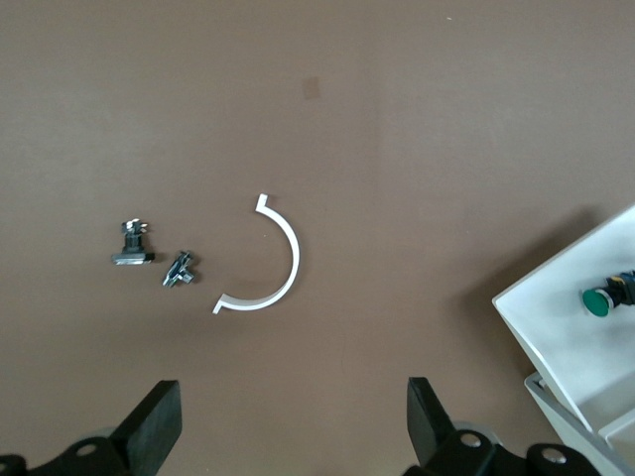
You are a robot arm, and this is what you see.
- Guess how far the point at (336, 367) is from the lens.
- 62.0 cm.
- Between the point at (241, 396) and the point at (134, 421), what's the distance?
- 55.2 cm.
- Can you tell how far the point at (545, 425) is from the camera?
- 63.8 cm.
- Who's farther from the camera here, the point at (134, 421) or the point at (485, 341)?
- The point at (485, 341).
- what is distance between the point at (336, 367) and the point at (545, 425)
- 36.6 cm.
